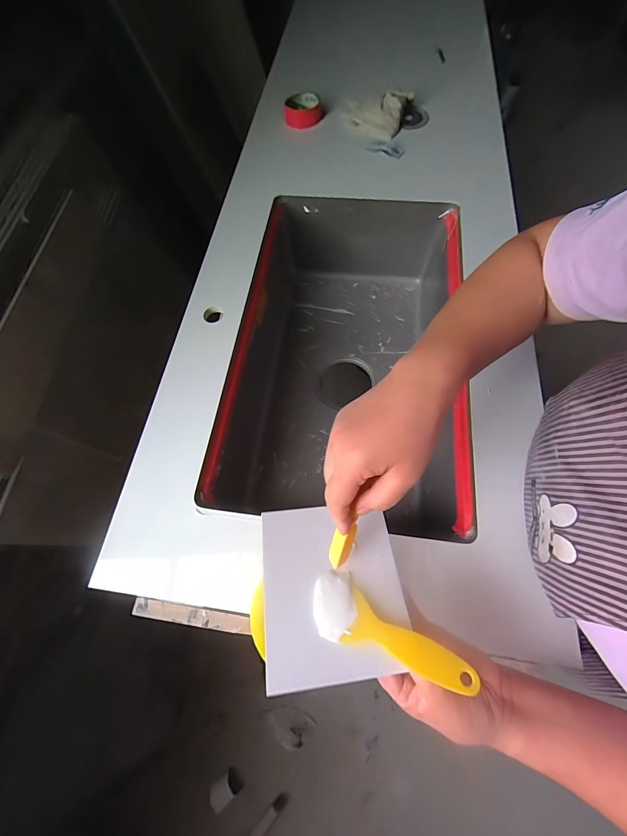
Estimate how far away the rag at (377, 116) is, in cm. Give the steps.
Edge pixels: (342, 115), (403, 115)
Real size ≈ 14.7 cm
Size in the image = 403 - 342 = 61 px
Focal length ≈ 320 px
Distance from the camera = focal length × real size / size in the image = 320 × 14.7 / 61 = 77.1 cm
